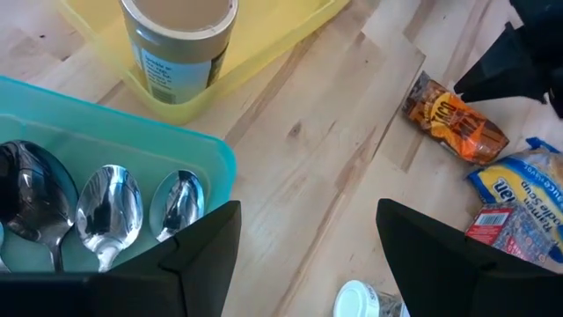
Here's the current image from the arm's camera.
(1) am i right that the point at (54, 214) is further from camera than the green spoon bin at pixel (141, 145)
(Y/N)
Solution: N
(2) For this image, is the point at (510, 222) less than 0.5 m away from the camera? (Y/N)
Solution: Y
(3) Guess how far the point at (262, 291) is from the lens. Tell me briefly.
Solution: Roughly 0.234 m from the viewpoint.
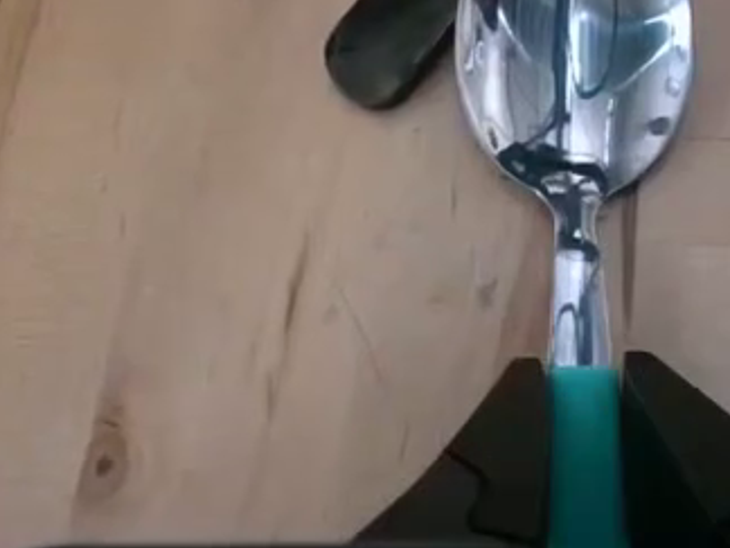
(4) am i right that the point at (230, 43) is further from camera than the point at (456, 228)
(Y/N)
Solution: Y
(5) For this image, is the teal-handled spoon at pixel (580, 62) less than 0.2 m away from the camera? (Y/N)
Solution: Y
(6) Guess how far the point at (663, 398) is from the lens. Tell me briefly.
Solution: Roughly 0.084 m from the viewpoint.
